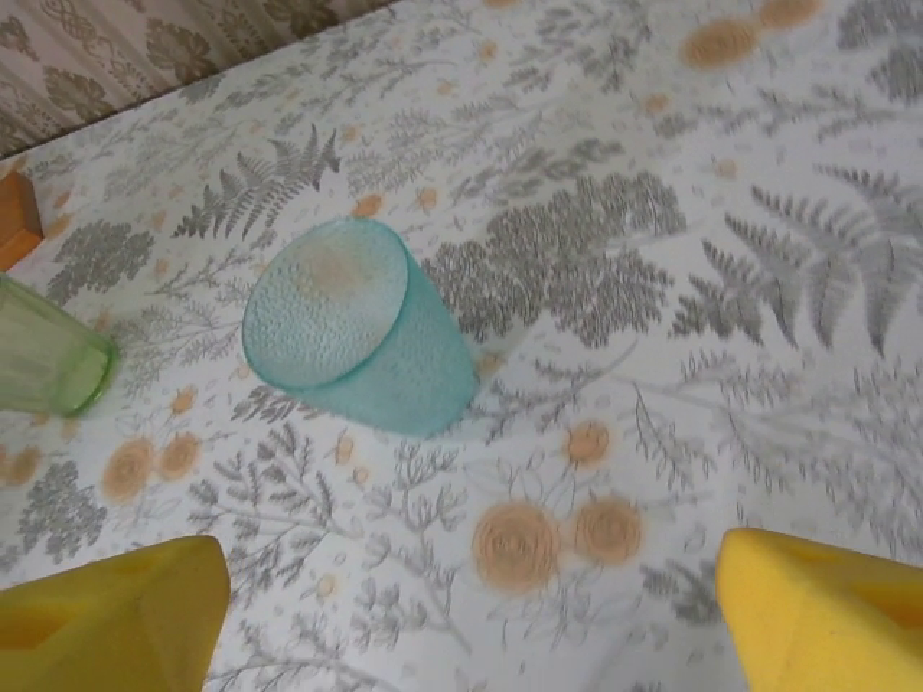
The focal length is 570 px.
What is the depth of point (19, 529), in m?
0.370
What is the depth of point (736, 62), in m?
0.319
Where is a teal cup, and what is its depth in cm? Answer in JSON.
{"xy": [351, 330], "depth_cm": 28.3}
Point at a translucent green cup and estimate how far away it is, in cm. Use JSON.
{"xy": [55, 361], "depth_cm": 36.0}
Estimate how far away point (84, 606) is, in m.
0.070
